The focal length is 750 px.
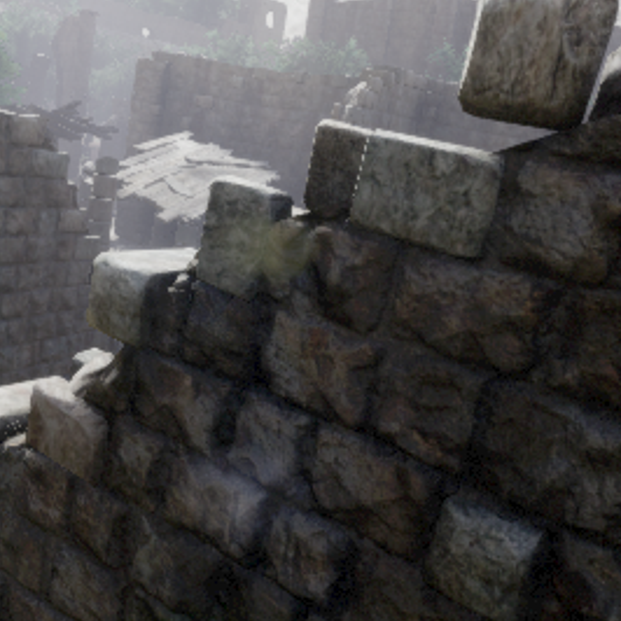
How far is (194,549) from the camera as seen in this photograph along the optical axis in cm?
346

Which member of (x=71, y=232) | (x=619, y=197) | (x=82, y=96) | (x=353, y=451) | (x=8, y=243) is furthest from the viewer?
(x=82, y=96)

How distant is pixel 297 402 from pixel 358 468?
368 millimetres

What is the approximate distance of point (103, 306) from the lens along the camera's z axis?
3.51 metres

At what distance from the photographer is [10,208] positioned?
10286mm

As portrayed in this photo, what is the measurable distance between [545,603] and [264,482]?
121 centimetres

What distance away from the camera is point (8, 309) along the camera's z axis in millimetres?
10682

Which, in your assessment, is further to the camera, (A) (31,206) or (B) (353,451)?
(A) (31,206)

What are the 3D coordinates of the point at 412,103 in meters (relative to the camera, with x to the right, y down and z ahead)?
(2.82, -5.82, 21.91)

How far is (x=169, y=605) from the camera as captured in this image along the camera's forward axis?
3.58m

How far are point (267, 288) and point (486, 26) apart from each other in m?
1.27

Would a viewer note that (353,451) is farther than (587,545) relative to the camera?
Yes

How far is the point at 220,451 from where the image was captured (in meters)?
3.33

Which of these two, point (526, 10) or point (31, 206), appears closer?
point (526, 10)

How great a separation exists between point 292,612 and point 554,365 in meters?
1.58

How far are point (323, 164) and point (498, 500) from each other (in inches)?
66.1

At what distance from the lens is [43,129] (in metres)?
10.4

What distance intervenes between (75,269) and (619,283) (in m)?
10.4

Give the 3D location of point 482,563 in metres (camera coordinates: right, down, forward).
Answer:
(0.62, 0.93, 2.72)

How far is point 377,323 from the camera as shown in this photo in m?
2.91

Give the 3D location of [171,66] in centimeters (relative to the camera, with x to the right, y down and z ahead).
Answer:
(-502, -862, 2684)

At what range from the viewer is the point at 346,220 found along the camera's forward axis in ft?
9.63

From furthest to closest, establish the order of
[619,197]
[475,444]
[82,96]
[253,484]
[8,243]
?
[82,96], [8,243], [253,484], [475,444], [619,197]
